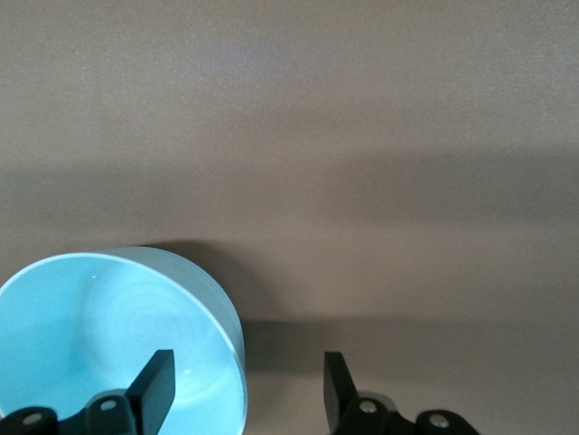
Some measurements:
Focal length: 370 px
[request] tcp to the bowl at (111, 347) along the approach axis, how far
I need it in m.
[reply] 0.037 m
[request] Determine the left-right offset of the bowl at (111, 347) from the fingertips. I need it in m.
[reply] left 0.078 m
